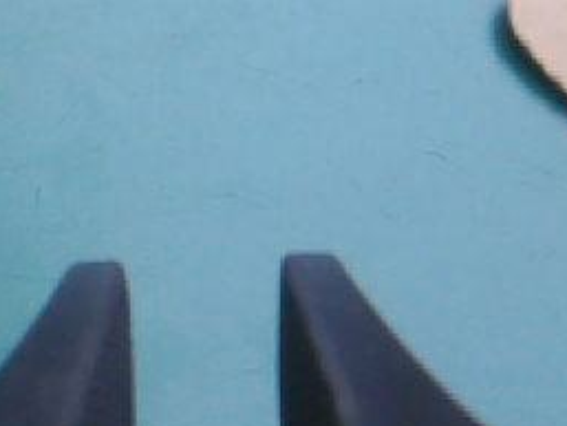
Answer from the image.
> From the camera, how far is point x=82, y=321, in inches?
approx. 4.0 inches
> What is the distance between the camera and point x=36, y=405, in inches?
approx. 3.5 inches
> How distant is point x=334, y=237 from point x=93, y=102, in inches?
approx. 3.1 inches
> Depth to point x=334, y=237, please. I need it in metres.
approx. 0.300 metres
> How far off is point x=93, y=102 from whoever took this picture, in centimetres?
approx. 31.0 centimetres
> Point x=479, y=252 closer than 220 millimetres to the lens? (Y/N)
N
